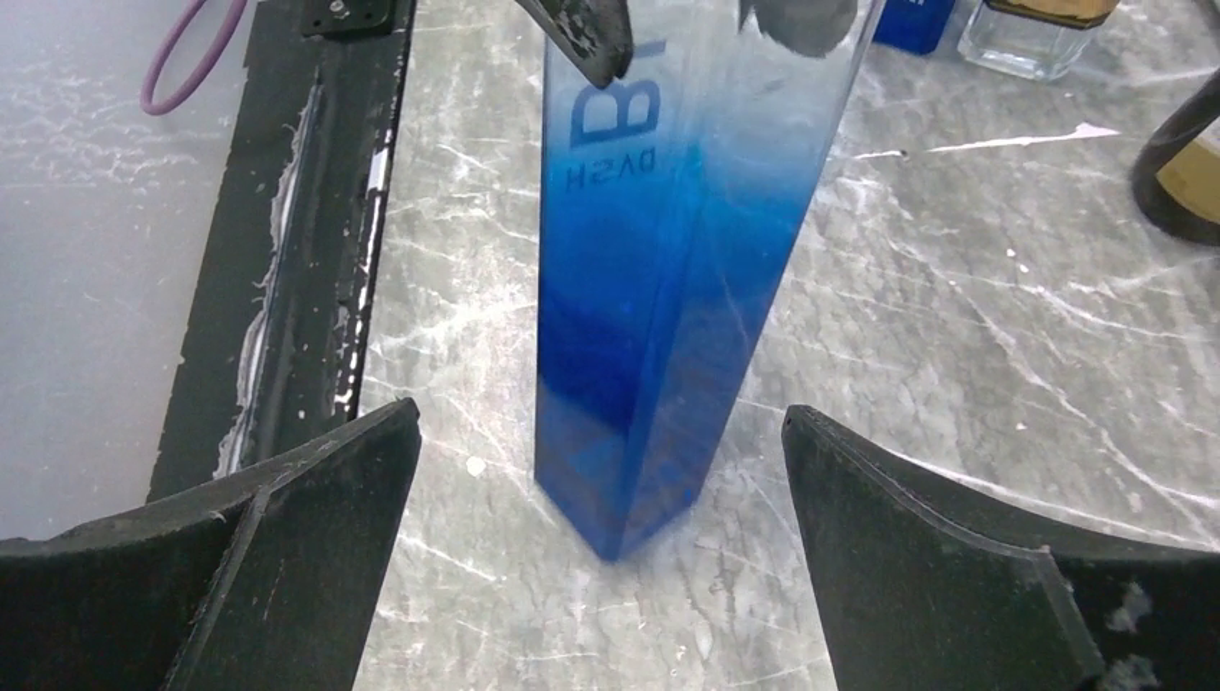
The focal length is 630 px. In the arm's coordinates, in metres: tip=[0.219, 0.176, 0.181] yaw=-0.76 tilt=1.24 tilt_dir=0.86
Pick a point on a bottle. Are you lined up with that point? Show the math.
Bottle: pixel (1027, 36)
Going straight down, the gripper lands at: (634, 470)
Error right in the picture ≈ 0.213 m
Error up in the picture ≈ 0.244 m
Picture right, in the arm's axes = (cos(yaw), sin(yaw)) = (cos(-0.76), sin(-0.76)) = (0.725, -0.689)
Picture up, in the arm's axes = (-sin(yaw), cos(yaw)) = (0.689, 0.725)
Move = error right * picture right + error up * picture up = 0.213 * (0.725, -0.689) + 0.244 * (0.689, 0.725) = (0.323, 0.030) m
New position = tip + move = (0.219, 0.176) + (0.323, 0.030) = (0.542, 0.206) m
Distance to move = sqrt(0.323^2 + 0.030^2) = 0.324 m
Lined up (within 0.02 m)? 0.324 >= 0.02, so no
